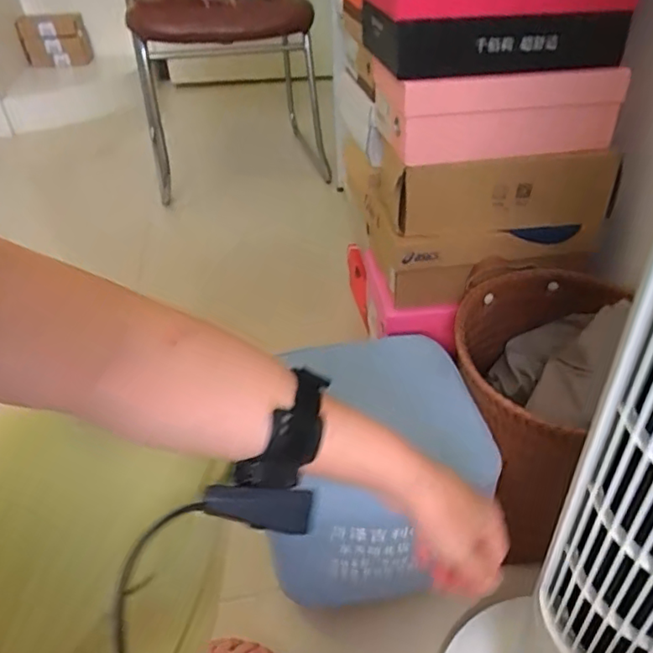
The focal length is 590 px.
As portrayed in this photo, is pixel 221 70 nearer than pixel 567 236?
No

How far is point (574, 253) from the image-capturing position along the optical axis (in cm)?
83.4

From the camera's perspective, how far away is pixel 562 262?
2.722ft

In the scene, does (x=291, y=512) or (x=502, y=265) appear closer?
(x=291, y=512)

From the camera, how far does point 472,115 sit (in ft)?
2.435

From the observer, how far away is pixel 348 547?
614 mm

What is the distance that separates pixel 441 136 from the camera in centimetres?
75.4

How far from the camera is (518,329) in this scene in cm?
85.7

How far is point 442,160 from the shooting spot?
0.783 meters

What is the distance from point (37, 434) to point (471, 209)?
1.997ft

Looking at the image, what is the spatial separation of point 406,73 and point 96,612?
2.092 ft

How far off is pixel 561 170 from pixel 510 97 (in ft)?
0.439

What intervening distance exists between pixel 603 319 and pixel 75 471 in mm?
617

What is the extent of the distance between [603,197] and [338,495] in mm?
572

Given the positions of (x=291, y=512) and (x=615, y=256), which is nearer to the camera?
(x=291, y=512)

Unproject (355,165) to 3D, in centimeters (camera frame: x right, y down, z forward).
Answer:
(5.6, -29.4, 108.6)

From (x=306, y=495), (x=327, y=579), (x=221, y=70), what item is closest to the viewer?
(x=306, y=495)

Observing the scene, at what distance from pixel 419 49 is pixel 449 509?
20.17 inches

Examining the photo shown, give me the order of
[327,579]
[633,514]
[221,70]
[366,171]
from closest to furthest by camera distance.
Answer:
[633,514] → [327,579] → [366,171] → [221,70]

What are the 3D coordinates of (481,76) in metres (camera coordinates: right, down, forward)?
(0.190, -0.303, 0.713)

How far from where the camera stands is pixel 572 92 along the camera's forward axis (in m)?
0.740

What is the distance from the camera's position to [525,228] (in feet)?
2.689

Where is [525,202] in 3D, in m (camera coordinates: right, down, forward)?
(0.276, -0.171, 0.797)
